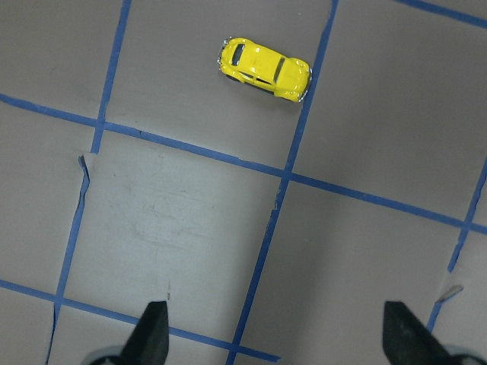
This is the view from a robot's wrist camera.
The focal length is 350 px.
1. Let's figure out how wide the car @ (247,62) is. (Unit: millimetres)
about 45 millimetres
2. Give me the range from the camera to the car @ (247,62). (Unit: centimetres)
about 40.1 centimetres
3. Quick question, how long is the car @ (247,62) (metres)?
about 0.112 metres
